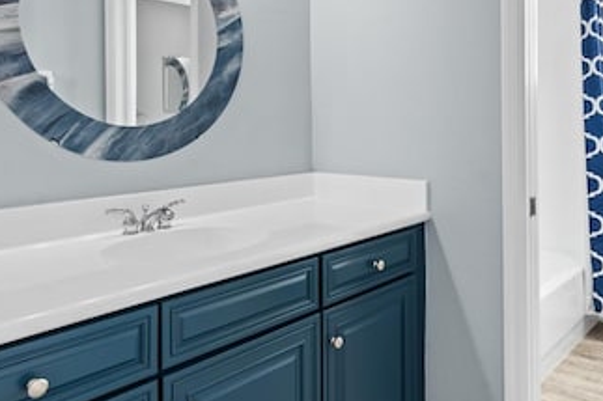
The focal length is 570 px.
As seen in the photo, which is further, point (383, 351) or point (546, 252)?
point (546, 252)

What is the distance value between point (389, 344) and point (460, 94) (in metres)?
0.83

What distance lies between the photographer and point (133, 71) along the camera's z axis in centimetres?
180

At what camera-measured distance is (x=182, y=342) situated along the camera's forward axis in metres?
1.31

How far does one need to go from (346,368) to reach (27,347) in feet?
2.89

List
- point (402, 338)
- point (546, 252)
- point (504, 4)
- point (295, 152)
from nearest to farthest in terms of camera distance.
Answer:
point (504, 4) < point (402, 338) < point (295, 152) < point (546, 252)

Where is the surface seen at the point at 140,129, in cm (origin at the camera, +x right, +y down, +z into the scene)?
(-48, -22, 181)

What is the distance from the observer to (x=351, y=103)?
213cm

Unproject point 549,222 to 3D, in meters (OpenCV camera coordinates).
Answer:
(1.36, 0.13, 3.02)

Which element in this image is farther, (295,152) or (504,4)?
(295,152)

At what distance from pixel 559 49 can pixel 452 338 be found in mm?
1767

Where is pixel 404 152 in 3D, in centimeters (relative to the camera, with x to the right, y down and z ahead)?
(37, -17, 198)

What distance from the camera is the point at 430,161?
1912 mm

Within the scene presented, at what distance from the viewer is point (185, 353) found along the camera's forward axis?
1.32 m

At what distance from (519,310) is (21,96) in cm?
153

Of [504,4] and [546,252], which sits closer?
[504,4]

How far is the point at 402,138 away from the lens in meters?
1.98

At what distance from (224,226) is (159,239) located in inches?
8.9

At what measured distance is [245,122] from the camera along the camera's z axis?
2072 mm

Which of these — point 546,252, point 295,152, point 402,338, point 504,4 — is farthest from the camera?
point 546,252

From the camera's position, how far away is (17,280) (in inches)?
53.8

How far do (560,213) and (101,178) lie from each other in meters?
2.32

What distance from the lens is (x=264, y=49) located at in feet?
6.86
